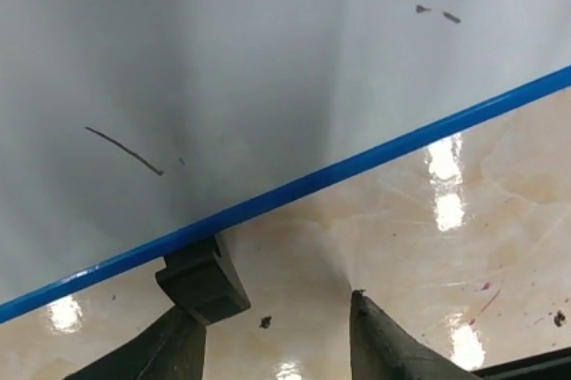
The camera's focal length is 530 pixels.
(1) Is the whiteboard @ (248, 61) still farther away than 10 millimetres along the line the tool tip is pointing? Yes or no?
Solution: yes
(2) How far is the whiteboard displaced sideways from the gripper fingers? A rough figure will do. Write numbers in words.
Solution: seven millimetres left
